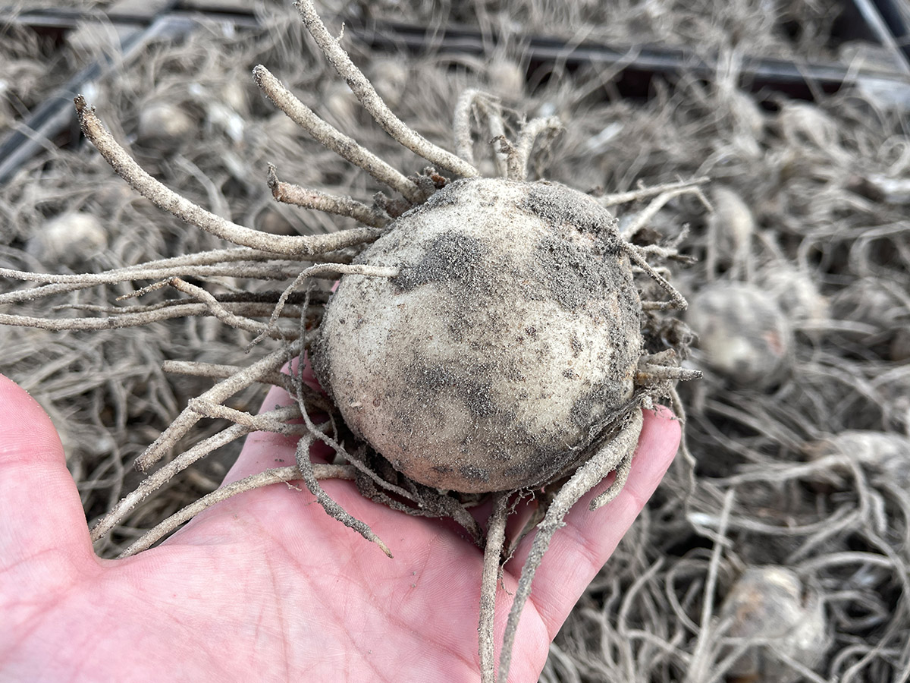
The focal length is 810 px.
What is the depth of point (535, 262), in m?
0.187
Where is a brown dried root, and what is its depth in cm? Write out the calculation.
Location: (230, 492)
Endpoints: (117, 556), (349, 465)
Size in the image = sqrt((349 - 117)^2 + (556 - 465)^2) = 249 px
Actual size ≈ 5.7 cm
Depth = focal length * actual size / size in the image = 810 * 5.7 / 249 = 18.5 cm
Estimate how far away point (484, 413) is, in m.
0.183
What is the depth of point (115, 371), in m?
0.270
